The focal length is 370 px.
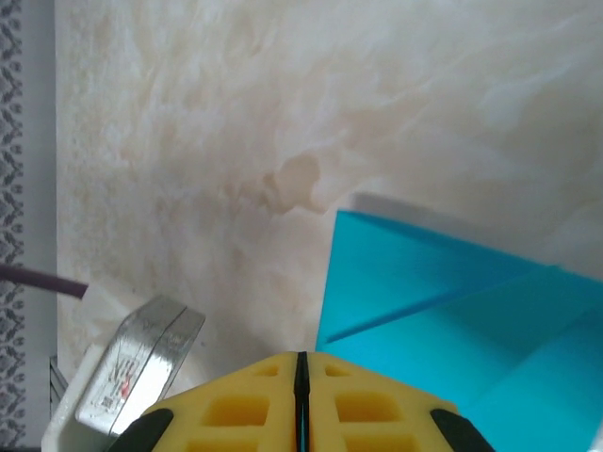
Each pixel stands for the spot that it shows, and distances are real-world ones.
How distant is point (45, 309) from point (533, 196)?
691 millimetres

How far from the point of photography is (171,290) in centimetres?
27.1

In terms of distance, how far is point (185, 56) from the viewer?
24.8 centimetres

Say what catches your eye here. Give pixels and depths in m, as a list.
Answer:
- paper [452,312]: 0.115 m

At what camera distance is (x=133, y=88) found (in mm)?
316

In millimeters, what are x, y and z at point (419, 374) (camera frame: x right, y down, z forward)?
(40, 49, 124)

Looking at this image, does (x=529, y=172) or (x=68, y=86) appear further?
(x=68, y=86)

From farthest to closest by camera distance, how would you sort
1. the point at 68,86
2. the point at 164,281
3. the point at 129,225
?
1. the point at 68,86
2. the point at 129,225
3. the point at 164,281

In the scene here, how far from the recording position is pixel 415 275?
124 mm

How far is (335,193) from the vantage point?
0.513 ft

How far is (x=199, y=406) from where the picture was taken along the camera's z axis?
2.54 inches

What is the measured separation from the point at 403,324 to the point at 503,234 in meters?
0.044

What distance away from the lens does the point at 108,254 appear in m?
0.375

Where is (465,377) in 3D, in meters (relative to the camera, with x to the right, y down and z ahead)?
(0.051, 0.045, 0.113)

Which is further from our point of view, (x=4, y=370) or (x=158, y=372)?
(x=4, y=370)

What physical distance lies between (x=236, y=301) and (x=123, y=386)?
0.305 ft

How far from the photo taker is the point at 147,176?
0.299 meters

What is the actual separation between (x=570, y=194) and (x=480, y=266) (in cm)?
3.0
